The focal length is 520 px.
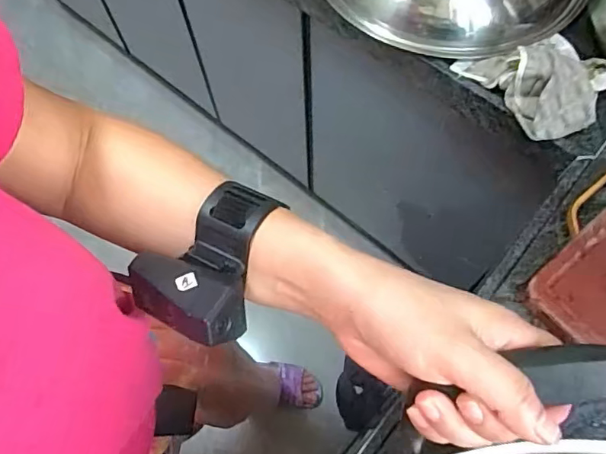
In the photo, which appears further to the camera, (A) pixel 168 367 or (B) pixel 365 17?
(B) pixel 365 17

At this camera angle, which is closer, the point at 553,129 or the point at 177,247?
the point at 177,247

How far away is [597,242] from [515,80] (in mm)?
196

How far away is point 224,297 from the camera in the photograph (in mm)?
254

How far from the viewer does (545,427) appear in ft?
0.719

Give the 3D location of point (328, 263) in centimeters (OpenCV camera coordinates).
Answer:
(1.3, 1.8, 25.6)

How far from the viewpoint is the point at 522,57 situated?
55.4 cm

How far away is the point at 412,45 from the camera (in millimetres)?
614

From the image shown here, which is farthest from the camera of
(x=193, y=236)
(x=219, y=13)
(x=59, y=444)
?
(x=219, y=13)

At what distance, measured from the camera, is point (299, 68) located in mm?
974

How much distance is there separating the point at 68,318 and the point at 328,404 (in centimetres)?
105.5

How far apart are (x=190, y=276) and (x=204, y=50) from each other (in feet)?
2.874

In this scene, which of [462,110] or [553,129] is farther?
[462,110]

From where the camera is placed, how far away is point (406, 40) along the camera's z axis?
24.31 inches

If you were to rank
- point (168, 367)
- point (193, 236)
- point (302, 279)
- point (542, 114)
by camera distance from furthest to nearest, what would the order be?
1. point (542, 114)
2. point (168, 367)
3. point (193, 236)
4. point (302, 279)

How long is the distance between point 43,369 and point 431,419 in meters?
0.170

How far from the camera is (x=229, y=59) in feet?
3.378

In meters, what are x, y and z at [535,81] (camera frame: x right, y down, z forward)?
(0.252, -0.158, 0.559)

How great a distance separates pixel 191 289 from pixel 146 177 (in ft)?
0.264

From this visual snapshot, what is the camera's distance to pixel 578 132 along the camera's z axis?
580 mm

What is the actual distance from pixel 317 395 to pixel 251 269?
0.993 m

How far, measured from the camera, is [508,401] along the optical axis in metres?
0.217

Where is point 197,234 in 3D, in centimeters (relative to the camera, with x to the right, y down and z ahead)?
(-5.9, 0.4, 28.6)
